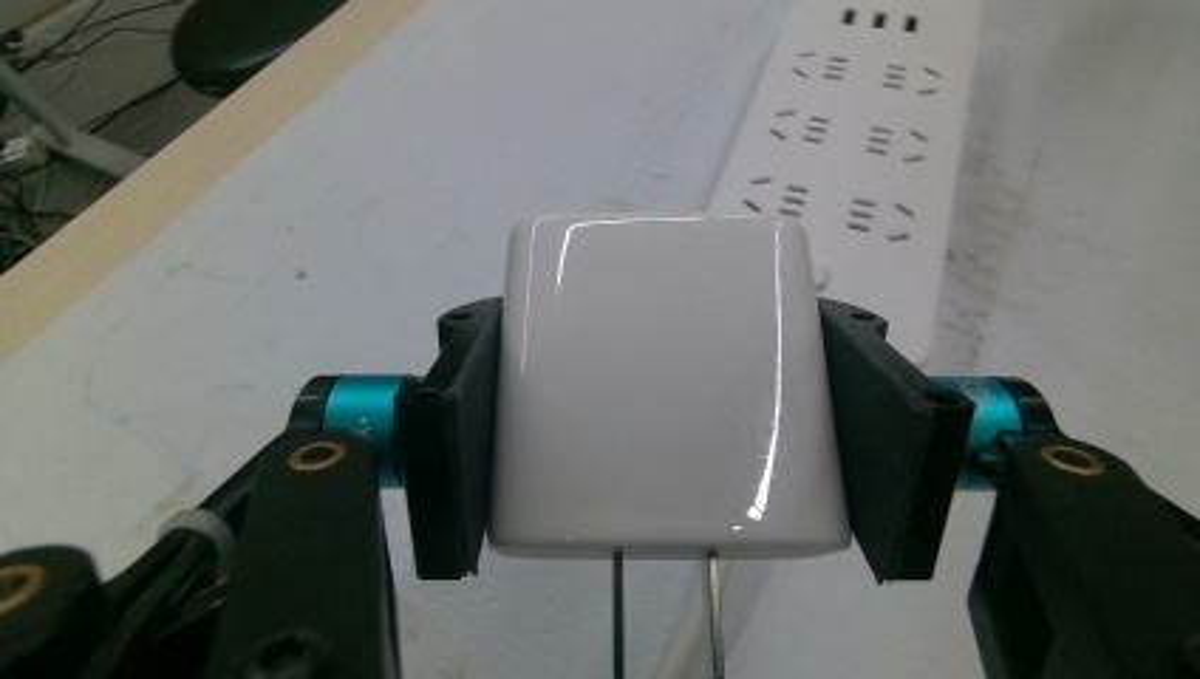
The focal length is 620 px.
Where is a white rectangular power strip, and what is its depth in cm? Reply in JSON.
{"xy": [847, 145], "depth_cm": 25.4}
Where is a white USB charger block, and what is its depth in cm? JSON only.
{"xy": [669, 454], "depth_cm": 8.5}
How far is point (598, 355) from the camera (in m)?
0.090
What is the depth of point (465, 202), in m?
0.299
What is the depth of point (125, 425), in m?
0.248
